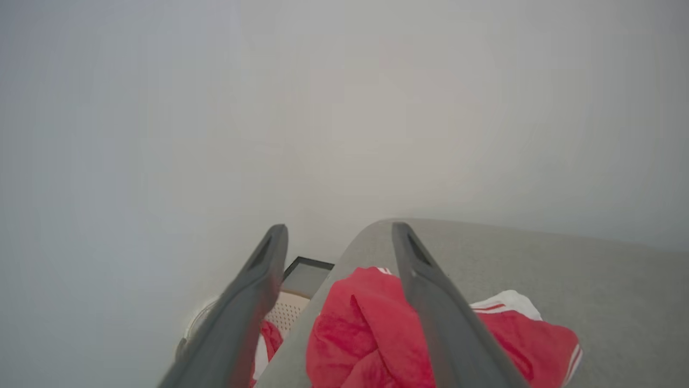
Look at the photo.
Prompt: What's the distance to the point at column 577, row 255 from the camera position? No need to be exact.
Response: approximately 14 inches

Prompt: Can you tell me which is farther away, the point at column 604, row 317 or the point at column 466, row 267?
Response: the point at column 466, row 267

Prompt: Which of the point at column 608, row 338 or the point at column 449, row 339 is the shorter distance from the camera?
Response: the point at column 449, row 339

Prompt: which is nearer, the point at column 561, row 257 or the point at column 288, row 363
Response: the point at column 288, row 363

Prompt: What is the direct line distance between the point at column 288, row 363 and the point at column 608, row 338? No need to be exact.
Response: approximately 13 inches

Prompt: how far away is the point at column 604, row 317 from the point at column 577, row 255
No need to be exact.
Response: approximately 4 inches

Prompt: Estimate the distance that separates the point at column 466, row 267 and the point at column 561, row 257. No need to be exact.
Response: approximately 5 inches

